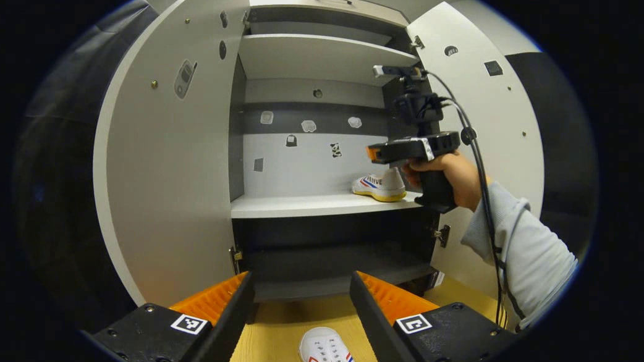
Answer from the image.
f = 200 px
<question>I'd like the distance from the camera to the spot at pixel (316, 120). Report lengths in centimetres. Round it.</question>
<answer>65</answer>
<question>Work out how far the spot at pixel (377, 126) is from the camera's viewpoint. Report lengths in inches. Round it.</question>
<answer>28</answer>
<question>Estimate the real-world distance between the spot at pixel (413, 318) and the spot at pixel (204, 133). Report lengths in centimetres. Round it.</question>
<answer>27</answer>
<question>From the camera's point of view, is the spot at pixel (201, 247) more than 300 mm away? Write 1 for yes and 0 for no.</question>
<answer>0</answer>
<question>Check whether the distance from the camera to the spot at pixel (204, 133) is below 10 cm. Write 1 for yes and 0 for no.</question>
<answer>0</answer>
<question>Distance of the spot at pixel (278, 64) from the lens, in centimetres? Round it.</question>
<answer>51</answer>
